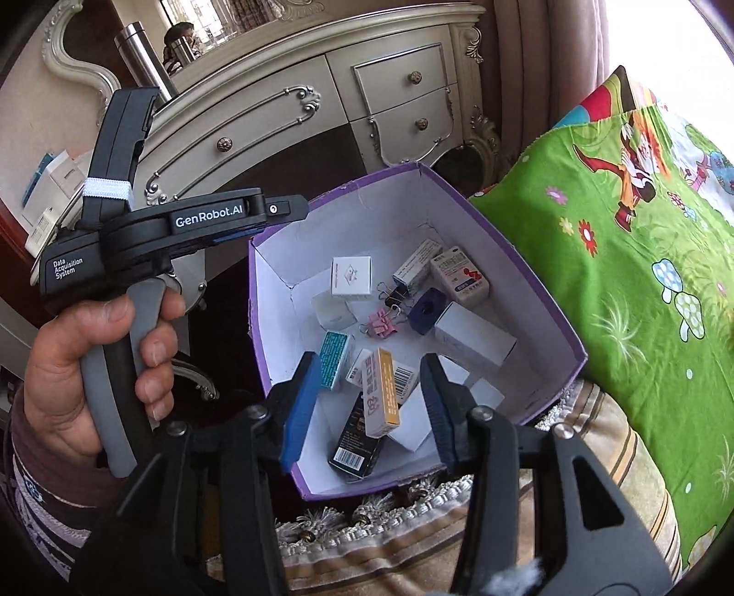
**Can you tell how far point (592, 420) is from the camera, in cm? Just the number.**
13.0

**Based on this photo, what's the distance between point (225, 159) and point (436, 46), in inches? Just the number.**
18.4

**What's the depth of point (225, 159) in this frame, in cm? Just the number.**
42.3

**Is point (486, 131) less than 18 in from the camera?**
No.

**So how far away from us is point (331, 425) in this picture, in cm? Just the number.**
28.4

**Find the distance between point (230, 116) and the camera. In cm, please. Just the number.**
37.3

